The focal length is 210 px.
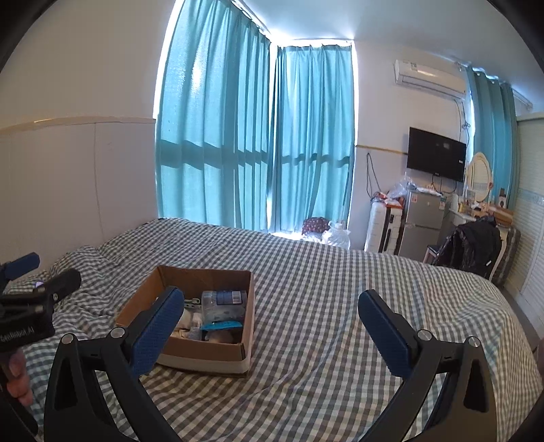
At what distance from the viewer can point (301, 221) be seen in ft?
8.29

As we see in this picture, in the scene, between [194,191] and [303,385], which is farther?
[194,191]

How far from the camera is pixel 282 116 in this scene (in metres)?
2.17

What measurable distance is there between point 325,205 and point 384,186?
2.404ft

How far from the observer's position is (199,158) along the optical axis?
4.058 feet

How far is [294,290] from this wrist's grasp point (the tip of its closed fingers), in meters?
0.40

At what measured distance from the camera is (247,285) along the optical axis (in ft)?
1.38

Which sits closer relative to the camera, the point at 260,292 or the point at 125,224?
the point at 260,292

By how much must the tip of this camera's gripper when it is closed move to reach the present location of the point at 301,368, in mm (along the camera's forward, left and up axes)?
(170, -50, -205)

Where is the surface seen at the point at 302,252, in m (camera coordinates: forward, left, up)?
(0.646, -0.094, -0.076)

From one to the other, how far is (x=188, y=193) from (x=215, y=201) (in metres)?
0.25

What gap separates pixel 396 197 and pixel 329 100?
1285 millimetres

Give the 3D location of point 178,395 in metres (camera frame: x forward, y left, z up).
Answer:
(0.231, 0.151, -0.271)

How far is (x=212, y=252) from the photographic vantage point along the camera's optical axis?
640mm

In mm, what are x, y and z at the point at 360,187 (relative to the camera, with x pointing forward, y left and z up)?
(2066, -946, 436)

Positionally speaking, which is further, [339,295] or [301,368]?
[339,295]

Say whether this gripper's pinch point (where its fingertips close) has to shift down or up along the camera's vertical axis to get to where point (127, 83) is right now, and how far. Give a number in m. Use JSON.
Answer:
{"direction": "up", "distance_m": 0.661}

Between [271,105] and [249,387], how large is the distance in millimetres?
2462

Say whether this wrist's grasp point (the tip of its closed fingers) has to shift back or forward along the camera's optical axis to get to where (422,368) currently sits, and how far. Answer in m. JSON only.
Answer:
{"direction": "back", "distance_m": 0.085}

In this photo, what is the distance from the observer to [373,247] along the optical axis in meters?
1.78

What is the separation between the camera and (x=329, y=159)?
2209 mm

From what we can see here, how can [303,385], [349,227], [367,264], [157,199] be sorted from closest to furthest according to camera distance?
[303,385], [367,264], [157,199], [349,227]

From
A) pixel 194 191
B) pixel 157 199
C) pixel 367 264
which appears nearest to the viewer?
pixel 367 264

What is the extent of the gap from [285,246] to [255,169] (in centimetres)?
146.5

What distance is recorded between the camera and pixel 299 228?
255.6cm

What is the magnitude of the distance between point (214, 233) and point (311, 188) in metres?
1.78

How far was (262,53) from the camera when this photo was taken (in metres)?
1.64
